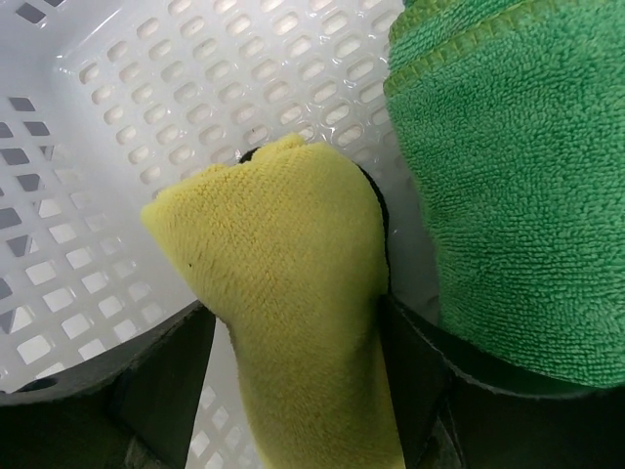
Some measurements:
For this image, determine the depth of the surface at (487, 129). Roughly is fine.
9 cm from the camera.
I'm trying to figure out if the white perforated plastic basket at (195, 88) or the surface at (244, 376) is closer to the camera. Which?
The surface at (244, 376), by the look of it.
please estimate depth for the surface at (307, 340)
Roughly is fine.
Maybe 12 cm.
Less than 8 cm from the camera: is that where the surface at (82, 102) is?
no
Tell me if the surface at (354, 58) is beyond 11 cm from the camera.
yes
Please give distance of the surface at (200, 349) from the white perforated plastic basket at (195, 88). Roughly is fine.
Around 10 cm, point to point.
